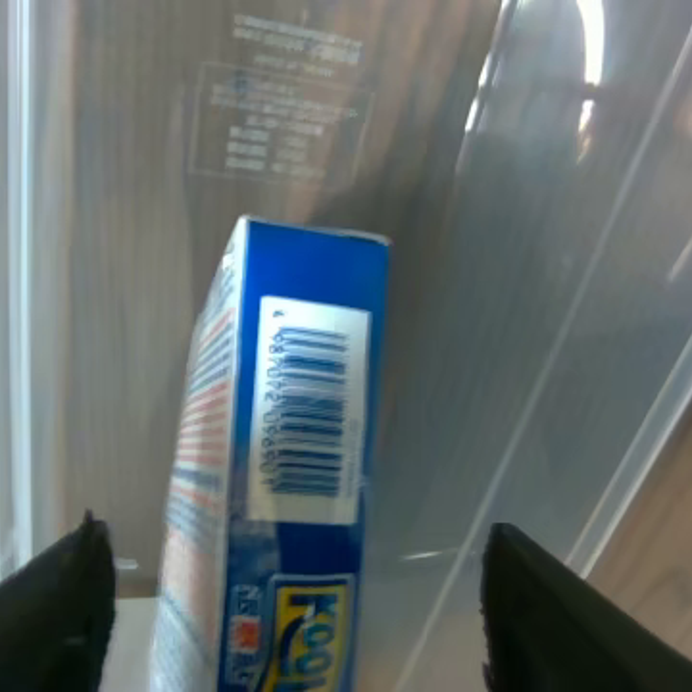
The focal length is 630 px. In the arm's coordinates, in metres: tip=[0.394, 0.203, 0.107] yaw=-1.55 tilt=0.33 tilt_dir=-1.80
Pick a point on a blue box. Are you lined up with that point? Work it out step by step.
Blue box: pixel (262, 544)
Spot straight below the gripper: (296, 571)
Gap right in the image ≈ -0.005 m
Gap up in the image ≈ 0.006 m
Image right, in the arm's axes = (cos(yaw), sin(yaw)) = (cos(-1.55), sin(-1.55)) = (0.021, -1.000)
Image up, in the arm's axes = (-sin(yaw), cos(yaw)) = (1.000, 0.021)
Move = gap right × image right + gap up × image up = -0.005 × (0.021, -1.000) + 0.006 × (1.000, 0.021) = (0.006, 0.005) m
Goal = tip + move = (0.394, 0.203) + (0.006, 0.005) = (0.400, 0.208) m
Length of the move = √(0.006² + 0.005²) = 0.008 m
Lined up (within 0.02 m)? 0.008 < 0.02, so yes
